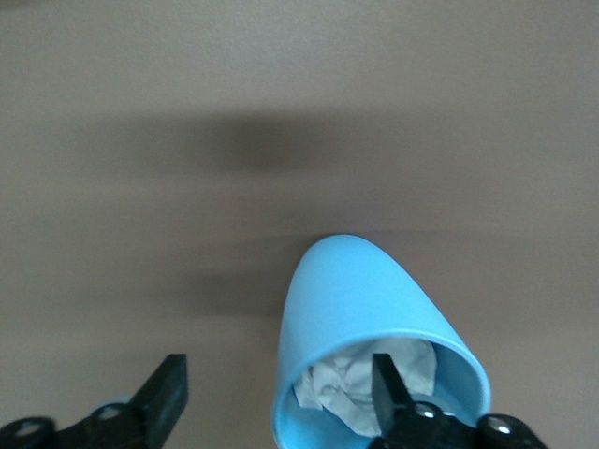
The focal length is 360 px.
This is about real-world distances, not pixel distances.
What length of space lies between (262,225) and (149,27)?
0.11 meters

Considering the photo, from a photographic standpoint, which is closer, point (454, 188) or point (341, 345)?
point (341, 345)

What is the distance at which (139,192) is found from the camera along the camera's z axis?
19.8cm

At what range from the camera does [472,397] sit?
0.457 feet

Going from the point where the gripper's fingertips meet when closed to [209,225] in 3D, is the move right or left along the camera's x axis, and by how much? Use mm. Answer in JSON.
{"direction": "left", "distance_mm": 43}

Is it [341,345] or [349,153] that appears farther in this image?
[349,153]

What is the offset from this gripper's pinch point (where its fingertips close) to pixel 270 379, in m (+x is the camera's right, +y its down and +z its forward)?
(-0.012, 0.045, 0.093)

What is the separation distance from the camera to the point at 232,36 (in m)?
0.17

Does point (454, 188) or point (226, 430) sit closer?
point (454, 188)

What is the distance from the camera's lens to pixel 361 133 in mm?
192

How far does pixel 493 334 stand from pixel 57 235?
0.29 metres

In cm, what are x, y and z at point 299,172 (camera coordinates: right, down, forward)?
(-0.2, -3.1, 19.8)

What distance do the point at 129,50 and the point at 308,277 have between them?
0.14 metres

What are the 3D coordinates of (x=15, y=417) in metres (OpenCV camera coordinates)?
(-0.206, 0.136, 0.259)

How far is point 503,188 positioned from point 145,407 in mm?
207

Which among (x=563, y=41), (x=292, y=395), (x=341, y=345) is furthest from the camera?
(x=563, y=41)

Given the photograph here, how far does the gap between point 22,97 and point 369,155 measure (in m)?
0.18

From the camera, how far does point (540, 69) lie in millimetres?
183

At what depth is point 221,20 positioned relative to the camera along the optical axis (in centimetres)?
16.7

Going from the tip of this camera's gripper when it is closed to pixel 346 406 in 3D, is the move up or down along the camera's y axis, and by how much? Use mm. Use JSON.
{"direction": "down", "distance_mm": 18}

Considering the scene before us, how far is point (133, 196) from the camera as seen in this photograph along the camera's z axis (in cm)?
19.9

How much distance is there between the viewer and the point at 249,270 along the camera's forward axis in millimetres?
221

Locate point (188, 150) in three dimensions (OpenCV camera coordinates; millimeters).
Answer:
(-60, -41, 190)

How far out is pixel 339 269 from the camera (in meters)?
0.17

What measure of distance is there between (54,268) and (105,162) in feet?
0.25

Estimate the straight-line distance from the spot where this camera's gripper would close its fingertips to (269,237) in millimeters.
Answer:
76

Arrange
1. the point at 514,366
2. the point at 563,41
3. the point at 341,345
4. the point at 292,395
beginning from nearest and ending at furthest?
the point at 341,345
the point at 292,395
the point at 563,41
the point at 514,366
